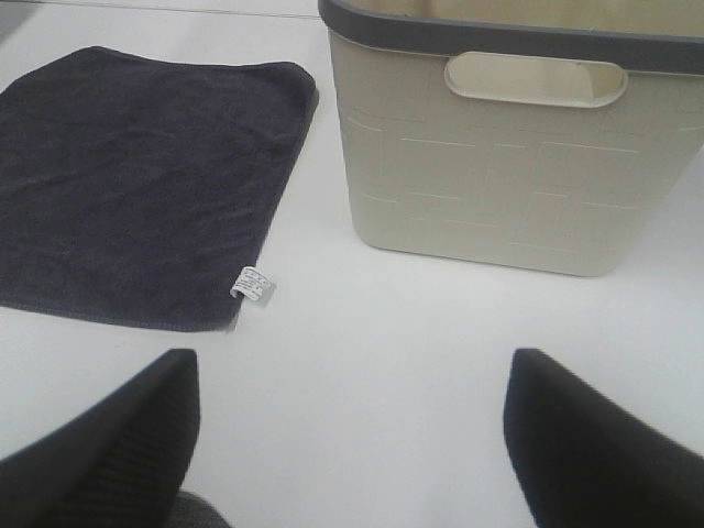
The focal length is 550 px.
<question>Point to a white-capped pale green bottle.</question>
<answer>white-capped pale green bottle not found</answer>
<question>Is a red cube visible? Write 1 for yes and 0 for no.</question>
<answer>0</answer>
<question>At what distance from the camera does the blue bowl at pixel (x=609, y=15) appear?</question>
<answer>not in this picture</answer>
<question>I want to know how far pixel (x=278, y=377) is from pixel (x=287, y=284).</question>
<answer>around 76 millimetres</answer>
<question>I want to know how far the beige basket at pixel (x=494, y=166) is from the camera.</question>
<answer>around 339 millimetres</answer>
